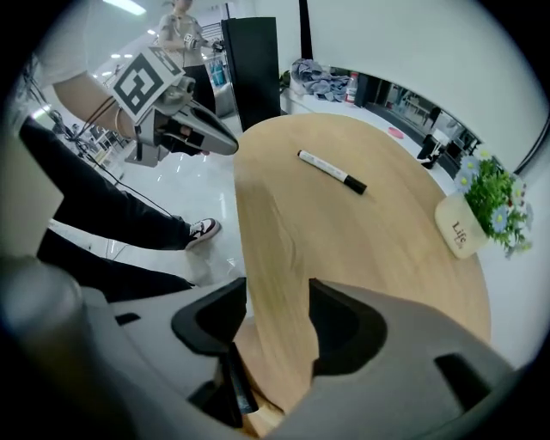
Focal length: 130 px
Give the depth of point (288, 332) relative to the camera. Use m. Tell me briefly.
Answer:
Point (288, 332) has a depth from the camera of 0.113 m.
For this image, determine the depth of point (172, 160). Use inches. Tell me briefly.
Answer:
Relative to the camera, point (172, 160) sits at a depth of 45.3 in.
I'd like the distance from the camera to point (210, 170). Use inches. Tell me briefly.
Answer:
Seen from the camera, point (210, 170) lies at a depth of 38.3 in.
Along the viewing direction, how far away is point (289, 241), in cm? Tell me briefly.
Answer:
From where the picture was taken, point (289, 241) is about 16.6 cm away.
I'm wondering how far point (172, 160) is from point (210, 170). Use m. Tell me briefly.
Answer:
The direct distance between point (210, 170) and point (172, 160) works out to 0.681 m.
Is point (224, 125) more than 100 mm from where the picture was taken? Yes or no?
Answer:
Yes.
